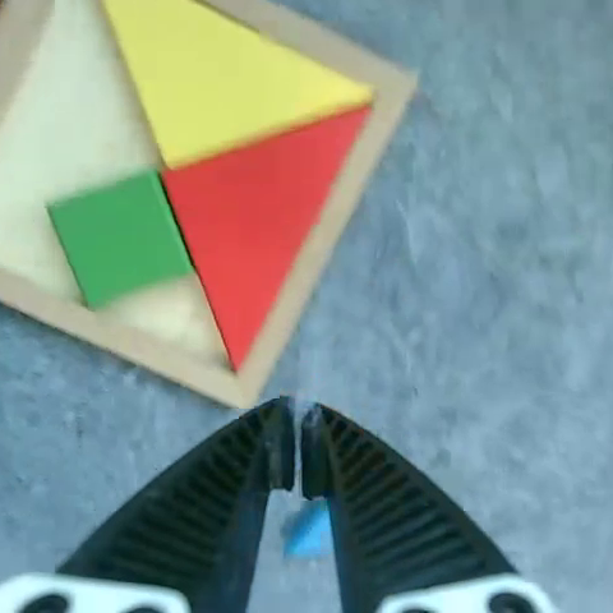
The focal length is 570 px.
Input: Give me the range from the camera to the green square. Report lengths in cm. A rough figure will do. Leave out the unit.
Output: 17
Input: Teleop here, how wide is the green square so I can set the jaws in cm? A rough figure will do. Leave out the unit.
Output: 3
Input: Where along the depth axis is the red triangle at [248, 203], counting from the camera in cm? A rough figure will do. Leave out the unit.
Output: 18
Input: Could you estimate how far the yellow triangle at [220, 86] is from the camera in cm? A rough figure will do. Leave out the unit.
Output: 17
